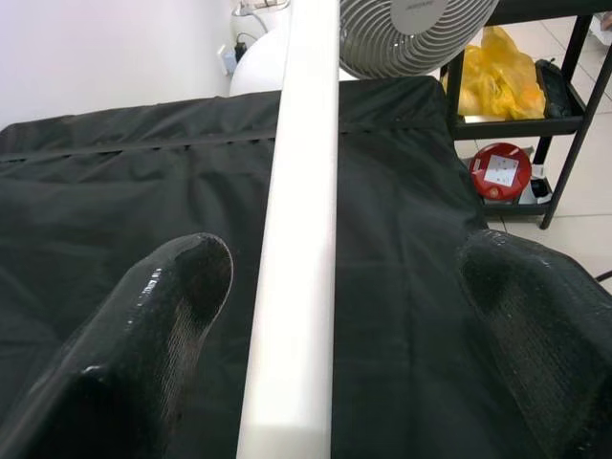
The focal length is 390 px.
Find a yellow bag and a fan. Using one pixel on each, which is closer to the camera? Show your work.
Yellow bag: at (497, 71), depth ≈ 93.5 cm
Fan: at (411, 28), depth ≈ 48.5 cm
Depths: 48.5 < 93.5
Answer: fan
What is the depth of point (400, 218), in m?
0.305
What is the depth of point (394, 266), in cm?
26.6
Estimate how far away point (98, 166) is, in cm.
40.9
